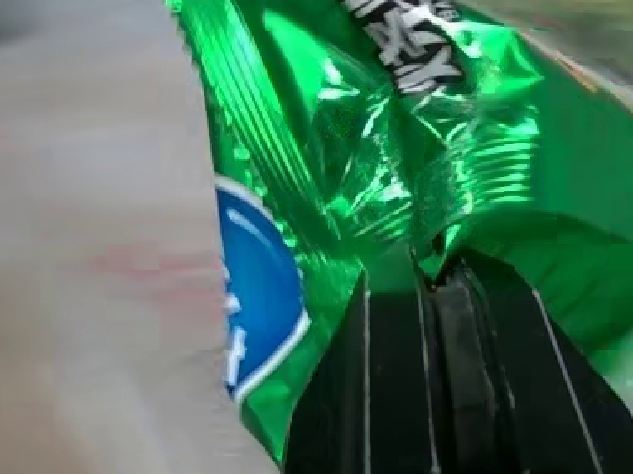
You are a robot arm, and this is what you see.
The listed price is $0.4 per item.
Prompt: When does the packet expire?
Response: I can't tell its expiry date from the photo.

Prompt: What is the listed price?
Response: $0.4 per item

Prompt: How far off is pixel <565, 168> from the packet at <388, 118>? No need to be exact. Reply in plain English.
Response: The straight-line distance between the packet at <388, 118> and pixel <565, 168> is 3 cm.

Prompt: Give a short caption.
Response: Gripper holding a shiny green packet

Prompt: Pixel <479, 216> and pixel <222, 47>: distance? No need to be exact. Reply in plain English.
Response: Straight-line distance, pixel <479, 216> to pixel <222, 47>: 6 cm.

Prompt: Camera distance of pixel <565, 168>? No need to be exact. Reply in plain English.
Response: The camera sees pixel <565, 168> at a depth of 10 cm.

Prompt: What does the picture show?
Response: A close-up of a black gripper pinching a shiny green packet with a blue, white-edged patch, above a pale blurry surface.

